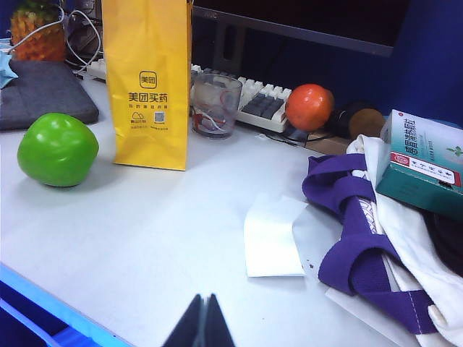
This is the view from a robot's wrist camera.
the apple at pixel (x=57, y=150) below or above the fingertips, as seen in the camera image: above
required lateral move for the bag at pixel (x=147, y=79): left
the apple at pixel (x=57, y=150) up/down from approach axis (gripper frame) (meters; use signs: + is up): -0.08
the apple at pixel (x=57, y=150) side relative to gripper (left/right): left
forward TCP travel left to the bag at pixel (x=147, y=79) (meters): 0.32
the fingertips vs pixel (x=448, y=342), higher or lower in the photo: higher
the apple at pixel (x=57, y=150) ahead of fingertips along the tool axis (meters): 0.24
